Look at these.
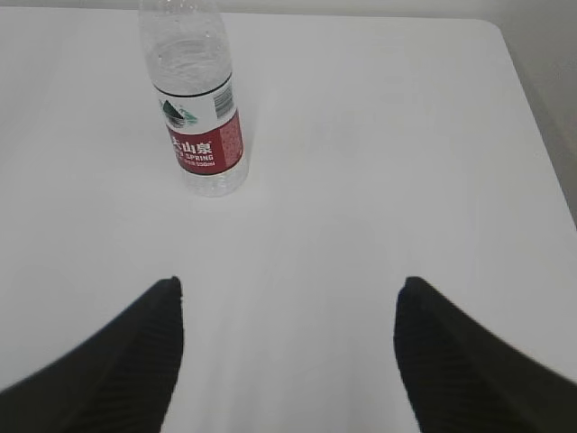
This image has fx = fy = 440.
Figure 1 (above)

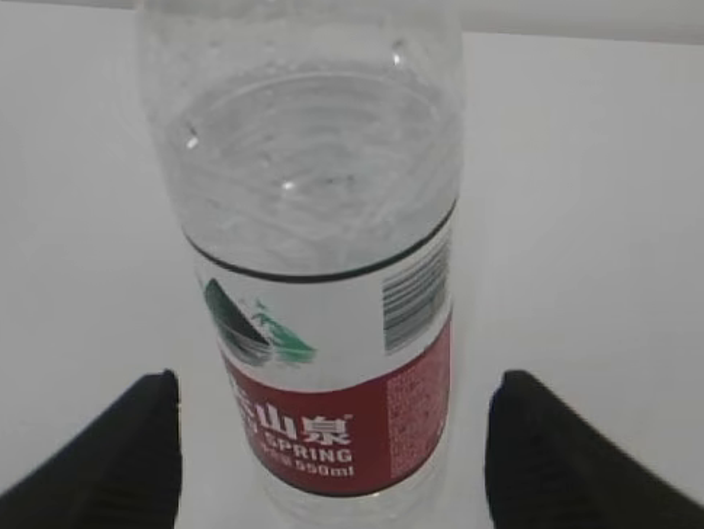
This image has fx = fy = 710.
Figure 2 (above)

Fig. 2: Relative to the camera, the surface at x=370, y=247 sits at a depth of 5.4 in.
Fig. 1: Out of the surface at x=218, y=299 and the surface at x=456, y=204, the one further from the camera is the surface at x=456, y=204.
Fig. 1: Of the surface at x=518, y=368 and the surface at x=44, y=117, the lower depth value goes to the surface at x=518, y=368.
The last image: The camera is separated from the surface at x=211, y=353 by 11.1 in.
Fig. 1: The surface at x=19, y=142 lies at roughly 18.5 in from the camera.
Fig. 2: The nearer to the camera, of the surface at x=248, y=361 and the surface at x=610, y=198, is the surface at x=248, y=361.
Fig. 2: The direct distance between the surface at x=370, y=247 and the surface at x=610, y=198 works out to 8.9 in.
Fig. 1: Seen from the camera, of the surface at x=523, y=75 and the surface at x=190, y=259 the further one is the surface at x=523, y=75.
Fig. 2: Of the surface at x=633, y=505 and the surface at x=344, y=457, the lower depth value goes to the surface at x=633, y=505.
